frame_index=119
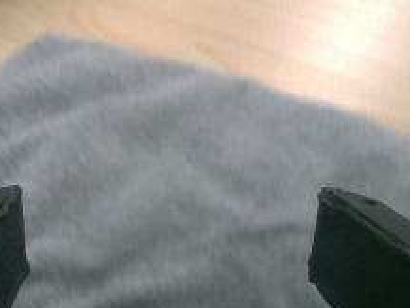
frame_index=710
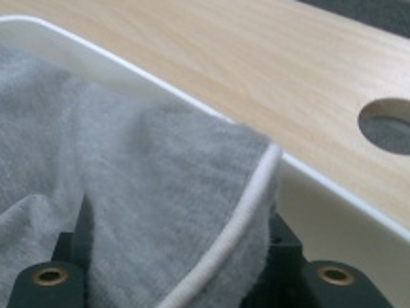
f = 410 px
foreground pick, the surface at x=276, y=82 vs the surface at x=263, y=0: the surface at x=276, y=82
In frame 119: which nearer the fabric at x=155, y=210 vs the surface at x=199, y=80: the fabric at x=155, y=210
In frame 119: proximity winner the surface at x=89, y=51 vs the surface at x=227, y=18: the surface at x=89, y=51
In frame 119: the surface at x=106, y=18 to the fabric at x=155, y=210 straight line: 126 mm
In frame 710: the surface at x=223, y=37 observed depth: 357 mm
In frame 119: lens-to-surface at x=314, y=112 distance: 194 mm
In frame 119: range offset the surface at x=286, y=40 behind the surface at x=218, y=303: 88 mm
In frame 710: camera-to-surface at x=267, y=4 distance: 382 mm
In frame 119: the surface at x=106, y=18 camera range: 231 mm
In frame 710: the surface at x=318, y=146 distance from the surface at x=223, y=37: 129 mm
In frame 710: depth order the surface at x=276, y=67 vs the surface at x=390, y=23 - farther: the surface at x=390, y=23
